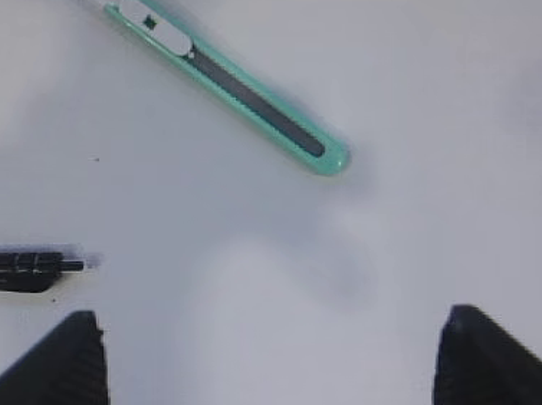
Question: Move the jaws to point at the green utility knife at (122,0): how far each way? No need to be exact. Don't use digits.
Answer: left by fifty-four millimetres and up by twenty-two millimetres

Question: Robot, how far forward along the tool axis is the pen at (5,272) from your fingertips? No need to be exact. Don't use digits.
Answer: one hundred forty millimetres

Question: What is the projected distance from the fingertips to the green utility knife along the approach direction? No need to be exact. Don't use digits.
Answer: one hundred ninety-one millimetres

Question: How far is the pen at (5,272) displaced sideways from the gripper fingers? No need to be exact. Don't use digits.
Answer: left by one hundred millimetres

